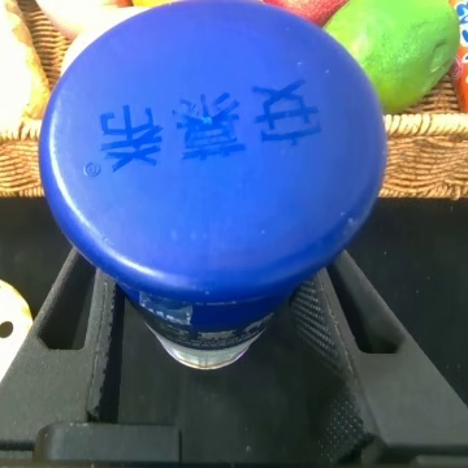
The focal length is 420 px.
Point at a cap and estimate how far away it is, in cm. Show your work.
Location: (213, 143)
Endpoints: (40, 151), (385, 151)
Size in the image = 385 - 40 = 345 px
Physical size ≈ 5.5 cm
Depth = focal length × physical size / size in the image = 420 × 5.5 / 345 = 6.7 cm
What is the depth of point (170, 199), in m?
0.062
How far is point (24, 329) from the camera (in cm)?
21.3
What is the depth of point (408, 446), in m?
0.067
